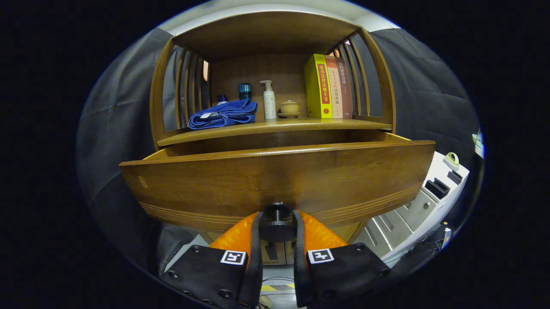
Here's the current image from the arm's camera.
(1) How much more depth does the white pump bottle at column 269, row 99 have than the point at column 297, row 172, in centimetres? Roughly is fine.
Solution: 42 cm
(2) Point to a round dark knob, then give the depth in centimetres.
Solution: column 277, row 225, 11 cm
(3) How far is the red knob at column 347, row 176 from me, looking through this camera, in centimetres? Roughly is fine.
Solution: Not in view
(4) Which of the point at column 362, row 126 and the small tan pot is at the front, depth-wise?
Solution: The point at column 362, row 126
